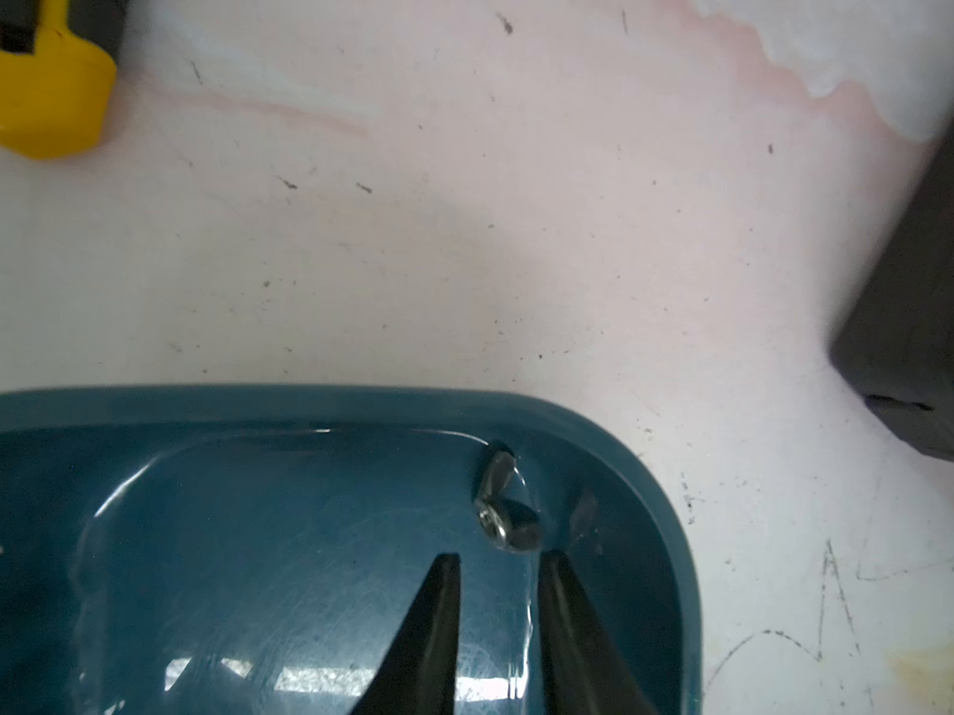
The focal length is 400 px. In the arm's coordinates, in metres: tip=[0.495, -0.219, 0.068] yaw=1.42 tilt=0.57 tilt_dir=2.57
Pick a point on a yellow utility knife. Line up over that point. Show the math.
Yellow utility knife: pixel (28, 79)
Going straight down, the gripper lands at: (468, 514)
Error right in the image ≈ -0.113 m
Error up in the image ≈ 0.113 m
Image right, in the arm's axes = (cos(yaw), sin(yaw)) = (cos(1.42), sin(1.42)) = (0.150, 0.989)
Image up, in the arm's axes = (-sin(yaw), cos(yaw)) = (-0.989, 0.150)
Move = error right · image right + error up · image up = -0.113 · (0.150, 0.989) + 0.113 · (-0.989, 0.150) = (-0.129, -0.095) m
Goal = tip + move = (0.495, -0.219) + (-0.129, -0.095) = (0.366, -0.314) m
Length of the move = √((-0.129)² + (-0.095)²) = 0.160 m
Already lined up (within 0.02 m)? 0.160 ≥ 0.02, so no
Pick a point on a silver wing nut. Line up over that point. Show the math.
Silver wing nut: pixel (493, 513)
Going straight down, the gripper lands at: (468, 514)
Error right in the image ≈ 0.007 m
Error up in the image ≈ 0.003 m
Image right, in the arm's axes = (cos(yaw), sin(yaw)) = (cos(1.42), sin(1.42)) = (0.150, 0.989)
Image up, in the arm's axes = (-sin(yaw), cos(yaw)) = (-0.989, 0.150)
Move = error right · image right + error up · image up = 0.007 · (0.150, 0.989) + 0.003 · (-0.989, 0.150) = (-0.002, 0.007) m
Goal = tip + move = (0.495, -0.219) + (-0.002, 0.007) = (0.493, -0.212) m
Length of the move = √((-0.002)² + 0.007²) = 0.007 m
Already lined up (within 0.02 m)? 0.007 < 0.02, so yes
